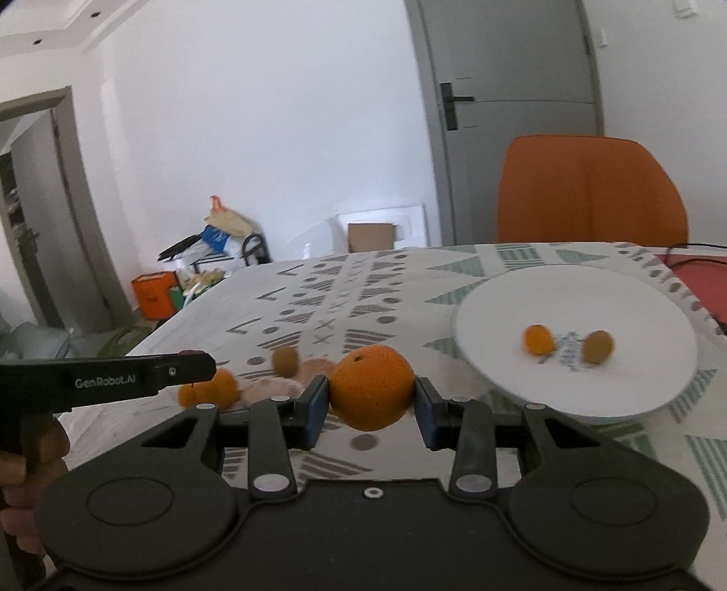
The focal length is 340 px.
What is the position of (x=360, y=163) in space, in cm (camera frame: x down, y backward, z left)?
(-65.5, -163.5, 1.8)

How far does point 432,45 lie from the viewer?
4.153ft

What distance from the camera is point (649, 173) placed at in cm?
52.9

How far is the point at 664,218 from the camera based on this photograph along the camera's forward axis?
514mm

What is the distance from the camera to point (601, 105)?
45.51 inches

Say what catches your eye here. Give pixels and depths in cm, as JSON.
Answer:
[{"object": "round white plate", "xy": [641, 292], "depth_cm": 23.8}, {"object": "small brown fruit", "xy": [599, 346], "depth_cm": 21.3}, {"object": "small orange citrus", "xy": [539, 339], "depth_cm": 24.1}, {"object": "orange upholstered chair", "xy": [590, 190], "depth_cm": 62.0}]

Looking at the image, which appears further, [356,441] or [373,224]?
[373,224]

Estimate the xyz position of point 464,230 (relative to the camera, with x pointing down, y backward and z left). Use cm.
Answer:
(-32.5, -164.2, -50.0)

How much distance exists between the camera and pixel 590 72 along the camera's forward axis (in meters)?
1.108

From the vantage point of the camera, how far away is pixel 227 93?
62.70 inches

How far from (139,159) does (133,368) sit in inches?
98.65

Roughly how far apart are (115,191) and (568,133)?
116.09 inches

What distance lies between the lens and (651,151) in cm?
86.4

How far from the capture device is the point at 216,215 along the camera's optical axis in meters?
1.834

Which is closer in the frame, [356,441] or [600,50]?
[356,441]

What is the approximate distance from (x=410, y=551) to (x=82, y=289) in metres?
3.196

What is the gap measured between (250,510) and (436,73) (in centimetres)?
169.8
